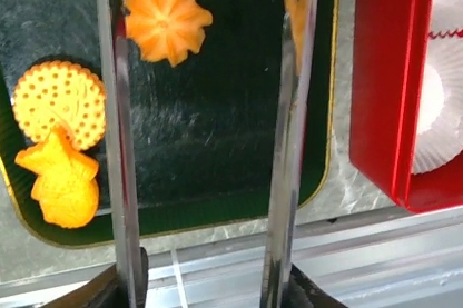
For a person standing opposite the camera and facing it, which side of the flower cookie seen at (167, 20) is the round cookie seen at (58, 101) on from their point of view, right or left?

Right.

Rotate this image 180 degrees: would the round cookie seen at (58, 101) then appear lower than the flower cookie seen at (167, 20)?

No.

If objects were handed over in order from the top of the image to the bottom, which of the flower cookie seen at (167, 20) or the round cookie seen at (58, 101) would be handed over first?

The flower cookie.

